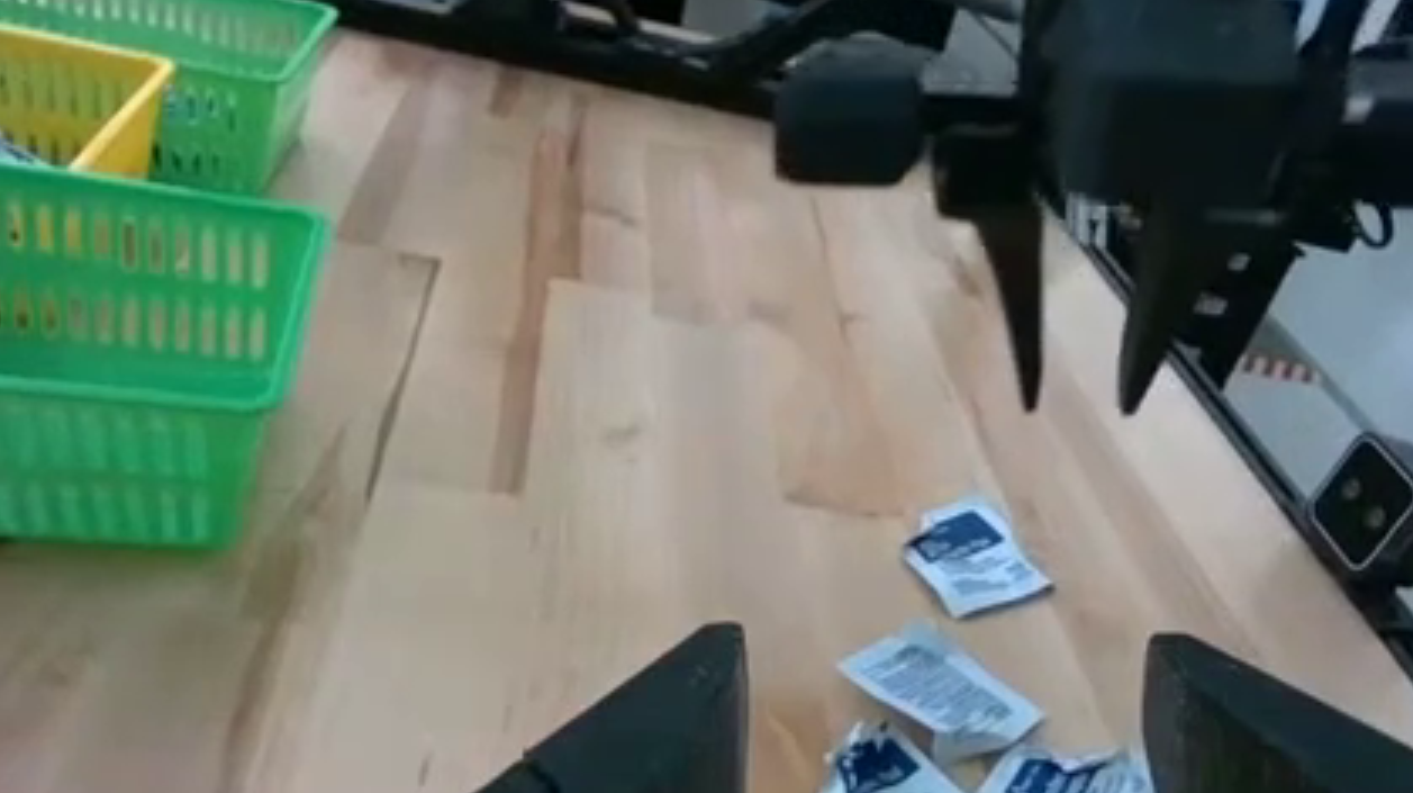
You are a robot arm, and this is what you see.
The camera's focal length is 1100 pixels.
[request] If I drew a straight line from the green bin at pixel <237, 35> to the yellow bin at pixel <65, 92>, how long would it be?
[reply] around 10.5 centimeters
